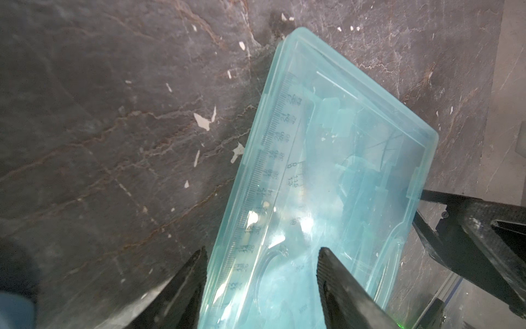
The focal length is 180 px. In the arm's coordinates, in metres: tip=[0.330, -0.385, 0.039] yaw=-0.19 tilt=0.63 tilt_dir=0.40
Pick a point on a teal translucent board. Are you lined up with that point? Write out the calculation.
Teal translucent board: pixel (333, 170)
Going straight down, the gripper lands at: (246, 242)
Offset right in the picture ~ 0.071 m
Offset up in the picture ~ 0.034 m
Picture right, in the arm's axes = (cos(yaw), sin(yaw)) = (cos(-0.19), sin(-0.19)) = (0.982, -0.189)
Picture up, in the arm's axes = (-sin(yaw), cos(yaw)) = (0.189, 0.982)
Move = offset right * picture right + offset up * picture up = 0.071 * (0.982, -0.189) + 0.034 * (0.189, 0.982) = (0.076, 0.020) m
New position = tip + move = (0.330, -0.385) + (0.076, 0.020) = (0.406, -0.365) m
Distance to move = sqrt(0.076**2 + 0.020**2) = 0.079 m
Lined up (within 0.02 m)? 0.079 >= 0.02, so no
